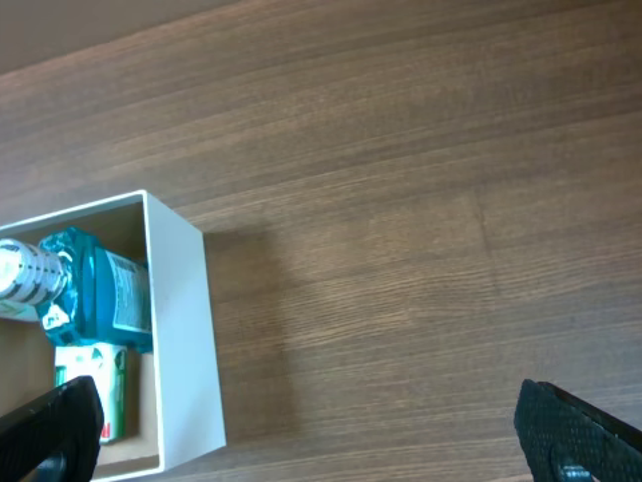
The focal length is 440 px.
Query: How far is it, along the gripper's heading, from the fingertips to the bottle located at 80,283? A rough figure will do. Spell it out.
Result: Sixteen centimetres
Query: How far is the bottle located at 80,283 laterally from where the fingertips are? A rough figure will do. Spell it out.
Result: Left: fifteen centimetres
